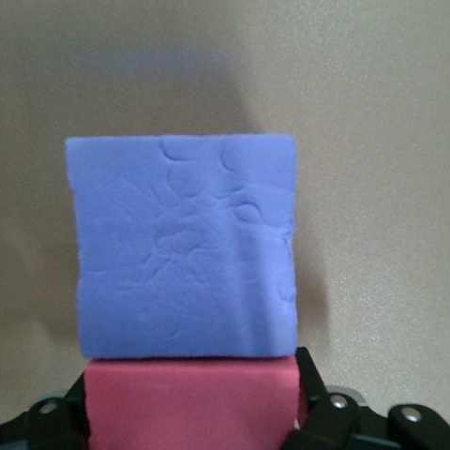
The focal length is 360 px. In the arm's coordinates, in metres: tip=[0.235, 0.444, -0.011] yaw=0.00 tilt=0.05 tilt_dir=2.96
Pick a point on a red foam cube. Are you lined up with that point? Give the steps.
Red foam cube: pixel (192, 404)
Going straight down, the gripper lands at: (204, 358)
Error right in the picture ≈ 0.004 m
Error up in the picture ≈ 0.018 m, ignoring height (the point only appears below the landing spot because of the viewpoint)
Picture right, in the arm's axes = (cos(yaw), sin(yaw)) = (cos(0.00), sin(0.00)) = (1.000, 0.000)
Picture up, in the arm's axes = (-sin(yaw), cos(yaw)) = (0.000, 1.000)
Move = error right × picture right + error up × picture up = 0.004 × (1.000, 0.000) + 0.018 × (0.000, 1.000) = (0.004, 0.018) m
Goal = tip + move = (0.235, 0.444) + (0.004, 0.018) = (0.239, 0.462) m
Length of the move = √(0.004² + 0.018²) = 0.018 m
Lined up (within 0.02 m)? 0.018 < 0.02, so yes
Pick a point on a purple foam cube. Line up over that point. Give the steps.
Purple foam cube: pixel (185, 248)
Going straight down, the gripper lands at: (204, 358)
Error right in the picture ≈ 0.003 m
Error up in the picture ≈ 0.061 m
Picture right, in the arm's axes = (cos(yaw), sin(yaw)) = (cos(0.00), sin(0.00)) = (1.000, 0.000)
Picture up, in the arm's axes = (-sin(yaw), cos(yaw)) = (0.000, 1.000)
Move = error right × picture right + error up × picture up = 0.003 × (1.000, 0.000) + 0.061 × (0.000, 1.000) = (0.003, 0.061) m
Goal = tip + move = (0.235, 0.444) + (0.003, 0.061) = (0.238, 0.505) m
Length of the move = √(0.003² + 0.061²) = 0.061 m
Lined up before moving (within 0.02 m)? 0.061 ≥ 0.02, so no
